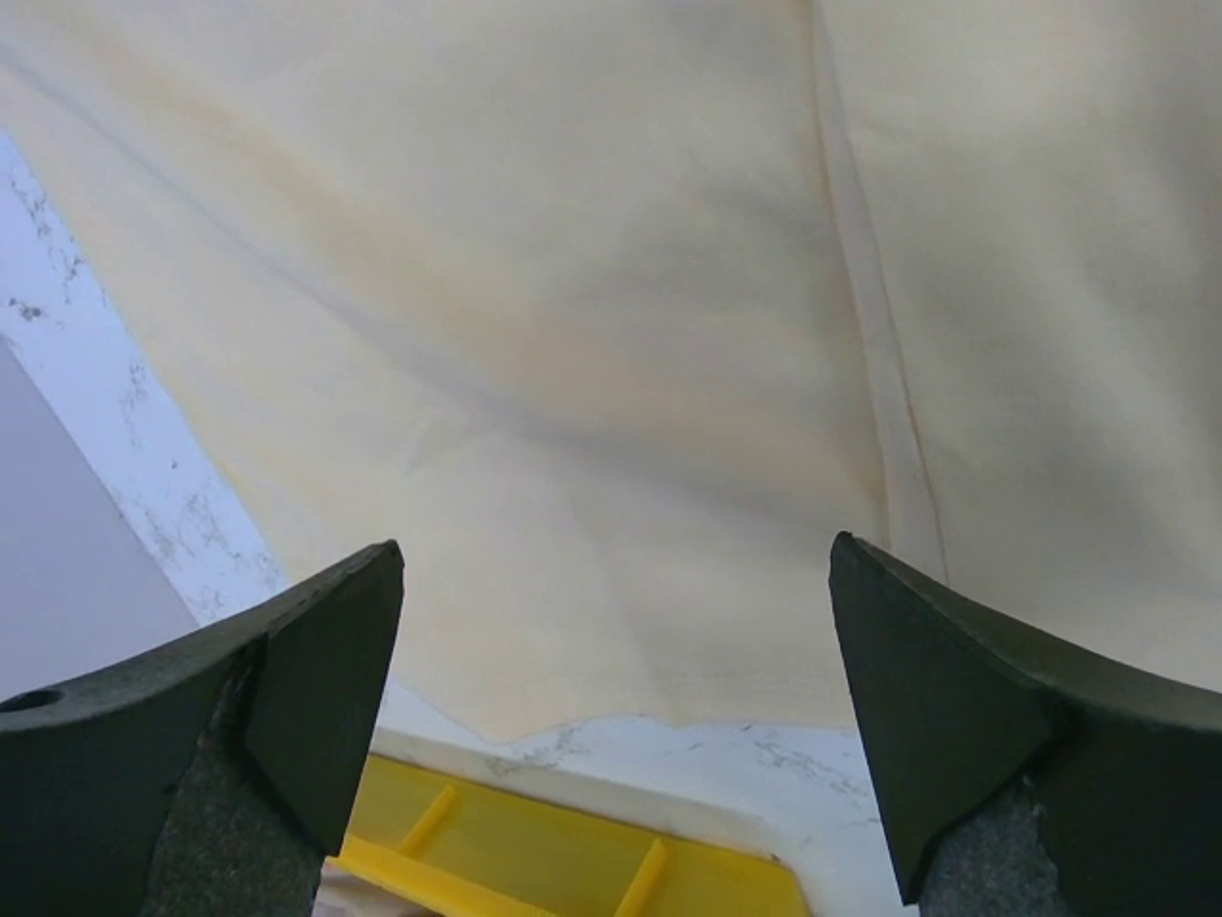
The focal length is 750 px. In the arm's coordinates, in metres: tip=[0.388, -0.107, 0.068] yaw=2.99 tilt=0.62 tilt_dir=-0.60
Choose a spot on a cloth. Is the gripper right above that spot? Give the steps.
Cloth: pixel (604, 304)
Spot straight below the gripper: (731, 428)
Gap right in the image ≈ -0.036 m
Gap up in the image ≈ 0.025 m
Image right, in the arm's axes = (cos(yaw), sin(yaw)) = (cos(2.99), sin(2.99)) = (-0.989, 0.151)
Image up, in the arm's axes = (-sin(yaw), cos(yaw)) = (-0.151, -0.989)
Move = gap right * image right + gap up * image up = -0.036 * (-0.989, 0.151) + 0.025 * (-0.151, -0.989) = (0.032, -0.030) m
Goal = tip + move = (0.388, -0.107) + (0.032, -0.030) = (0.420, -0.137) m
Distance to move = sqrt(0.032^2 + (-0.030)^2) = 0.044 m
Lined up (within 0.02 m)? 0.044 >= 0.02, so no
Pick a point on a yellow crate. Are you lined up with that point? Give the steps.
Yellow crate: pixel (464, 849)
Spot straight below the gripper: (731, 428)
Gap right in the image ≈ -0.088 m
Gap up in the image ≈ -0.227 m
Image right, in the arm's axes = (cos(yaw), sin(yaw)) = (cos(2.99), sin(2.99)) = (-0.989, 0.151)
Image up, in the arm's axes = (-sin(yaw), cos(yaw)) = (-0.151, -0.989)
Move = gap right * image right + gap up * image up = -0.088 * (-0.989, 0.151) + (-0.227) * (-0.151, -0.989) = (0.121, 0.211) m
Goal = tip + move = (0.388, -0.107) + (0.121, 0.211) = (0.509, 0.104) m
Distance to move = sqrt(0.121^2 + 0.211^2) = 0.243 m
Lined up (within 0.02 m)? 0.243 >= 0.02, so no
